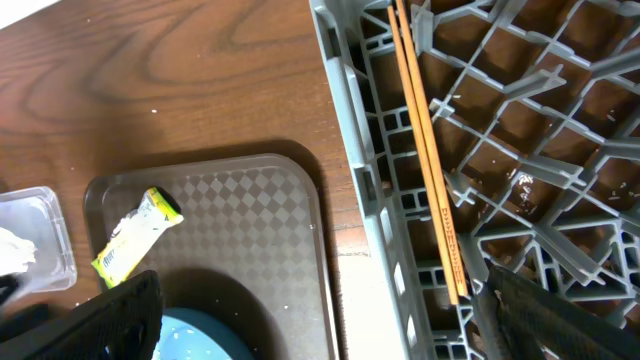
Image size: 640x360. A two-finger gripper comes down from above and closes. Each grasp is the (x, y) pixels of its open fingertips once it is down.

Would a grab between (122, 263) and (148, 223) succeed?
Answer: No

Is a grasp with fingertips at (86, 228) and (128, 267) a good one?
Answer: No

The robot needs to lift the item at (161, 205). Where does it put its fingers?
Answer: [[119, 211], [139, 279]]

